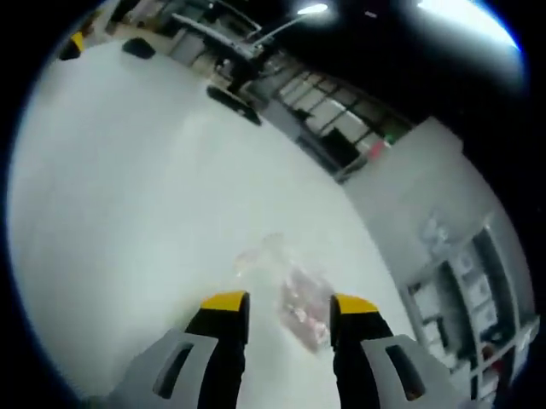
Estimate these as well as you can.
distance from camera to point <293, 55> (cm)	366
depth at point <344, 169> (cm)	254
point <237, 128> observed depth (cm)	32
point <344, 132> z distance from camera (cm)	358
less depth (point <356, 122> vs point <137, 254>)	point <137, 254>
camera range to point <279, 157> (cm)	40
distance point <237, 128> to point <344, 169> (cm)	247
